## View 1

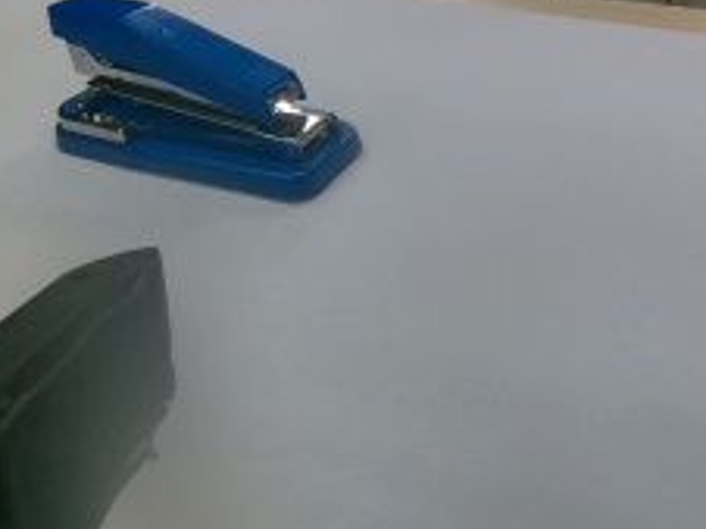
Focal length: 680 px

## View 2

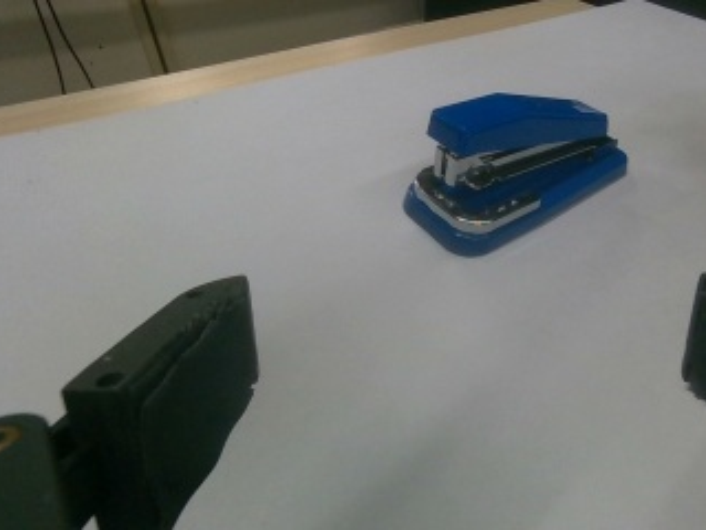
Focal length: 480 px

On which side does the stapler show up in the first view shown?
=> left
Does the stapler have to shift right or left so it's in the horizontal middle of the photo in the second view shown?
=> left
